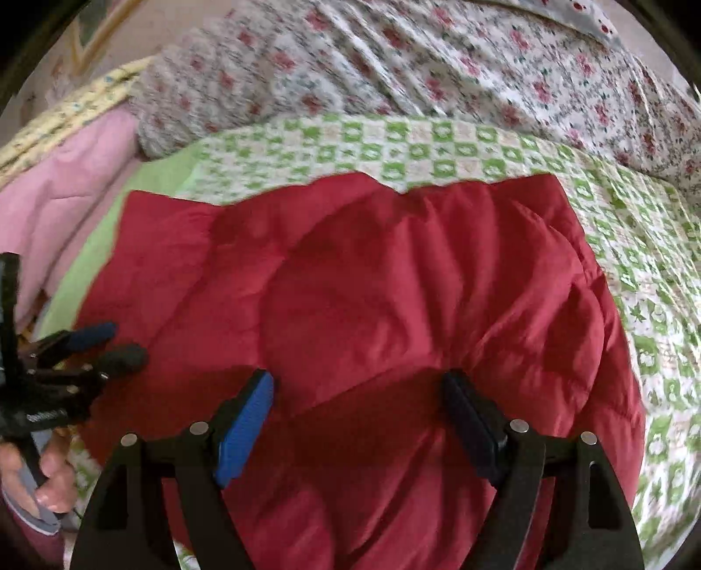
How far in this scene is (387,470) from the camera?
0.087m

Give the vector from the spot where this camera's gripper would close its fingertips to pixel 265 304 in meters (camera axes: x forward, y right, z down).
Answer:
(0.010, -0.050, -0.034)

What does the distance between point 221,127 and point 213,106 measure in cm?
6.2

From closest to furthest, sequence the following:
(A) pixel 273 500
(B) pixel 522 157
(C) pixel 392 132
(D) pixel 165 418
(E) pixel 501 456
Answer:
1. (E) pixel 501 456
2. (A) pixel 273 500
3. (D) pixel 165 418
4. (B) pixel 522 157
5. (C) pixel 392 132

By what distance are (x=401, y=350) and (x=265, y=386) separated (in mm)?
59

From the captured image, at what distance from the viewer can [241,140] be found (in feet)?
1.558

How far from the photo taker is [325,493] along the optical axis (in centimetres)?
8.5

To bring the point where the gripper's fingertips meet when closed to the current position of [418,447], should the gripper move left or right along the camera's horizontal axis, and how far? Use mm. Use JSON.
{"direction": "right", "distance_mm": 23}

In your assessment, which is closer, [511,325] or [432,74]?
[511,325]

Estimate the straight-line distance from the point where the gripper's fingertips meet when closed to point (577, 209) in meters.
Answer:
0.378

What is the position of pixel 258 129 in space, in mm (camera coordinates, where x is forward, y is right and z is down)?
(457, -204, -359)

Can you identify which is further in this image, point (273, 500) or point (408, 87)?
point (408, 87)

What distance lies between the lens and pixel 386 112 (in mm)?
412

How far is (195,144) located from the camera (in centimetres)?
50.7

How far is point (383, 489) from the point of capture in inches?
3.23

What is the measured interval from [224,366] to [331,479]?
0.075 metres

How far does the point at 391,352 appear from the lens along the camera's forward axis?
111 millimetres

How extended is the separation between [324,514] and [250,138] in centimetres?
61.5

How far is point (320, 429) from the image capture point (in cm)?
10.2

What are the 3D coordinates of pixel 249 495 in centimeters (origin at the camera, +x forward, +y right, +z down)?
(8.5, -4.4, 8.2)

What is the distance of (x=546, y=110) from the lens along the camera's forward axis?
0.309 m

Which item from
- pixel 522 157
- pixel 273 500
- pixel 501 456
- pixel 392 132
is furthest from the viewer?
pixel 392 132

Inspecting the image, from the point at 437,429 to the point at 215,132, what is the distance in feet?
2.349

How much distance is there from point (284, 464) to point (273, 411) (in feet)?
0.081

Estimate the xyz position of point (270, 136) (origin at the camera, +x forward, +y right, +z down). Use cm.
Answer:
(45.6, -17.4, -33.5)

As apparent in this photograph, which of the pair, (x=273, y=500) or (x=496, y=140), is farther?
(x=496, y=140)

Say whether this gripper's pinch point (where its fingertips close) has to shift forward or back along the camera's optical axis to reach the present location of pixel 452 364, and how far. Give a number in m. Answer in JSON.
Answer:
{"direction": "back", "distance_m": 0.021}
